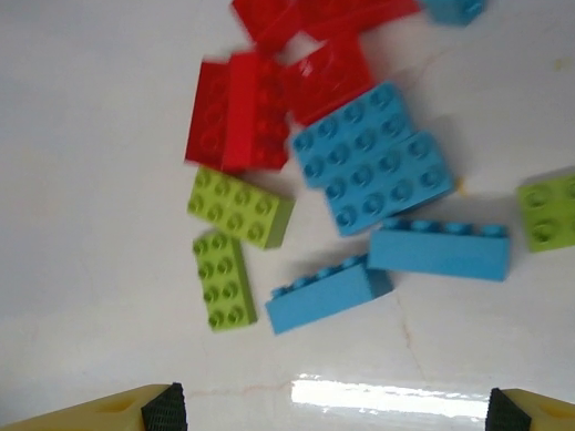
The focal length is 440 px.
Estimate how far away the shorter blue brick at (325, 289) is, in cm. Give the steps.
Real span: about 2.0 cm
Opposite edges: (320, 277), (335, 312)
Span in pixels = sqrt((335 - 320)^2 + (312 - 277)^2) = 38 px
Depth = focal length * real span / span in pixels = 440 * 2.0 / 38 = 23.2 cm
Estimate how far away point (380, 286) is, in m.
0.226
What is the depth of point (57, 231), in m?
0.369
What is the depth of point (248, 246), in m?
0.282
